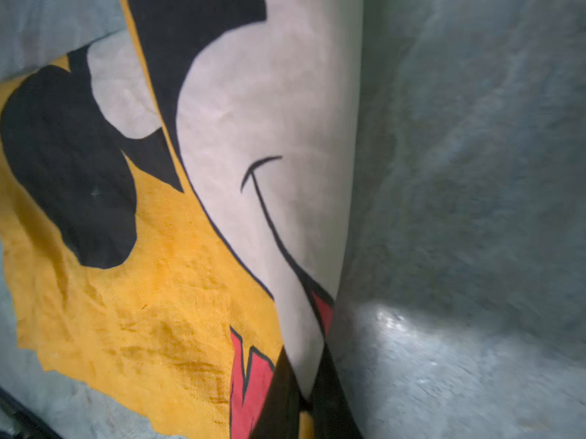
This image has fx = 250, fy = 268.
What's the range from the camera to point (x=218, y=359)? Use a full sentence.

Along the camera's viewing axis, point (x=218, y=359) is 15.6 cm out.

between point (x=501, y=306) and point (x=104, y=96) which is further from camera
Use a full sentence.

For point (x=501, y=306) versus point (x=104, y=96), the deeper object is point (x=104, y=96).

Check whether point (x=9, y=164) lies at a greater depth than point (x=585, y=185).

Yes

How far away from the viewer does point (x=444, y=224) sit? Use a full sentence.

The photo places point (x=444, y=224) at a depth of 9.7 cm.

